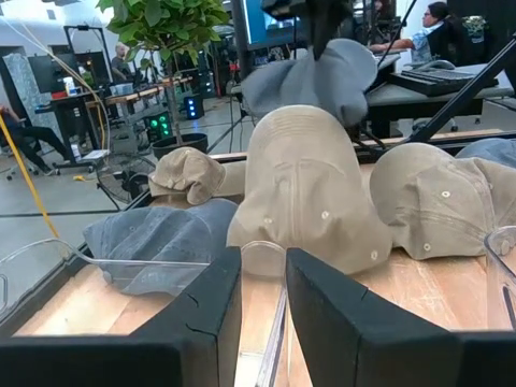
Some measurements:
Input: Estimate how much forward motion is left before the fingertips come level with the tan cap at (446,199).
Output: About 10.6 in.
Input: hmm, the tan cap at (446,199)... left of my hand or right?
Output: Right.
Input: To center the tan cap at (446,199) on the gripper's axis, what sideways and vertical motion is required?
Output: Right 9.3 in, then down 3.1 in.
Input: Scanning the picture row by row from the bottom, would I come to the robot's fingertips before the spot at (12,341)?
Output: No.
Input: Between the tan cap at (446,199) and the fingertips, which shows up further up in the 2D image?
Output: The tan cap at (446,199).
